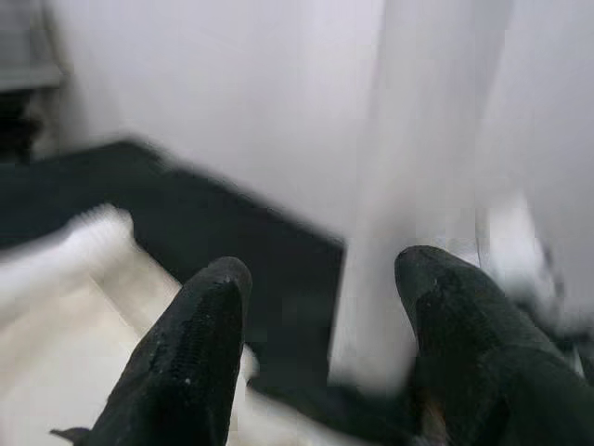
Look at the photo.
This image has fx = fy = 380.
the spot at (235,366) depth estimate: 7.9 centimeters
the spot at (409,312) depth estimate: 8.5 centimeters
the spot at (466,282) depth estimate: 7.4 centimeters
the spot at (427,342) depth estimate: 7.4 centimeters
